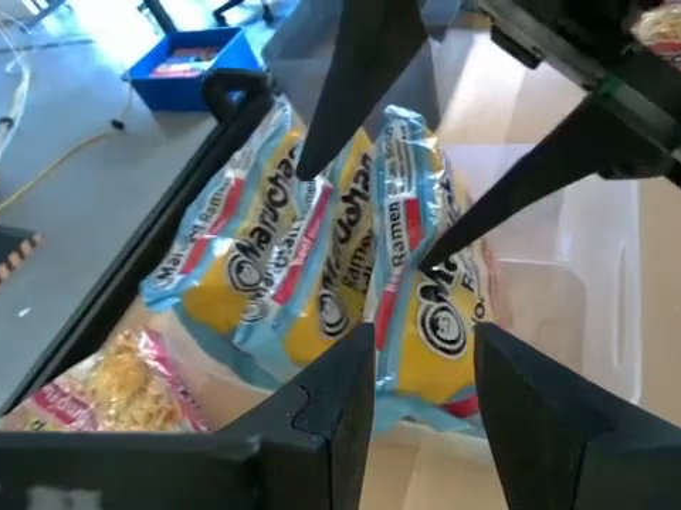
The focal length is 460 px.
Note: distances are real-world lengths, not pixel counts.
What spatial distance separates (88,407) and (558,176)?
0.27 metres

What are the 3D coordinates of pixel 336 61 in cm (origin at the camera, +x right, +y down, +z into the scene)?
(-0.1, -6.4, 15.4)

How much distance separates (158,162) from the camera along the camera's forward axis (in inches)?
86.91

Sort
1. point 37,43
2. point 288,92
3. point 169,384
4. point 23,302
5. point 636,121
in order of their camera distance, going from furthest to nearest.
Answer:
point 37,43 > point 23,302 > point 288,92 > point 169,384 > point 636,121

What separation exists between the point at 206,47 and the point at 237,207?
2.70 meters

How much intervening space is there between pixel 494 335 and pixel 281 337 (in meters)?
0.09

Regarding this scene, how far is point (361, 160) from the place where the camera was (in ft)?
0.68

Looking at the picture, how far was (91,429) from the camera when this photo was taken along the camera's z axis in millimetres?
252

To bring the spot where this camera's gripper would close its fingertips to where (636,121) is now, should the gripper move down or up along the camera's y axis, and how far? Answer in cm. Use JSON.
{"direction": "up", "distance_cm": 5.7}

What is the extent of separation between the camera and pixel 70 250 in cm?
196.5

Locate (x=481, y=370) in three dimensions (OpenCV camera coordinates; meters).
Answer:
(0.030, 0.024, 0.094)

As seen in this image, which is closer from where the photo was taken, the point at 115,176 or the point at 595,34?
the point at 595,34

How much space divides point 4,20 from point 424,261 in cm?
482.9

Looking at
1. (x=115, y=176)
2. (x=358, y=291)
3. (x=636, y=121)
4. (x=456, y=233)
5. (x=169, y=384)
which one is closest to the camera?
(x=636, y=121)

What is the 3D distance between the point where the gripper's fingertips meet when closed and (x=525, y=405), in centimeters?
3.7

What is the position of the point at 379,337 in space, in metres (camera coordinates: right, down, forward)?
(0.013, 0.028, 0.155)

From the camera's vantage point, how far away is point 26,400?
0.28 meters

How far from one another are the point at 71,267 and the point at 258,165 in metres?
1.94

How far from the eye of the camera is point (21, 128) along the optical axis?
9.537 feet

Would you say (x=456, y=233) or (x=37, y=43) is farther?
(x=37, y=43)

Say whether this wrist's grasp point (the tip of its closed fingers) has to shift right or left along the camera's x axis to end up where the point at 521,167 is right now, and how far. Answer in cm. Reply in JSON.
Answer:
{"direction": "right", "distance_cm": 3.6}

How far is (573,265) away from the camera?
260mm

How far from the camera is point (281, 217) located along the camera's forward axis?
0.730ft

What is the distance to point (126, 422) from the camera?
248 millimetres

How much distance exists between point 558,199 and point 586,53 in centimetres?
18.0

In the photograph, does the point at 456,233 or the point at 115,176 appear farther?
the point at 115,176

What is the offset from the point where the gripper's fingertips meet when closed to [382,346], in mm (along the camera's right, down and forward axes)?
(-5, 10, 45)
